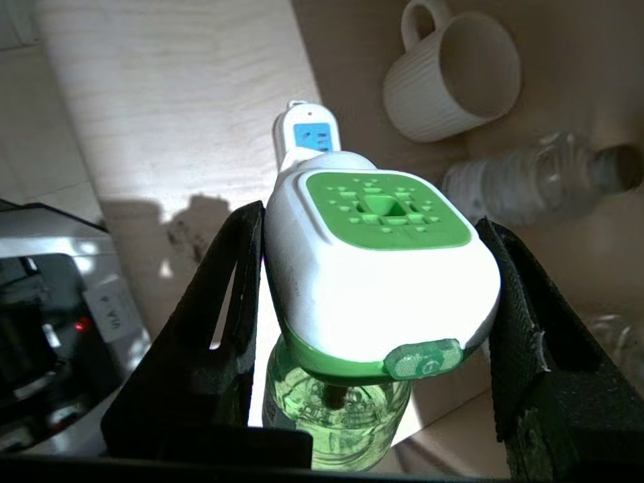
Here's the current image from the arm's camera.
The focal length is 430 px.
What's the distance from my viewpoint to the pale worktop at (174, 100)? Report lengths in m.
Looks like 0.368 metres.

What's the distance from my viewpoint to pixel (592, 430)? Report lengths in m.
Looks like 0.065 metres.

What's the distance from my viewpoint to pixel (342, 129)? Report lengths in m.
Looks like 0.426 metres.

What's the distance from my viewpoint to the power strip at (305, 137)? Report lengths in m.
Looks like 0.379 metres.

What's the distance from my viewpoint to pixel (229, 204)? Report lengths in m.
Looks like 0.383 metres.

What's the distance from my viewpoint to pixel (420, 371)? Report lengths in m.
Looks like 0.087 metres.

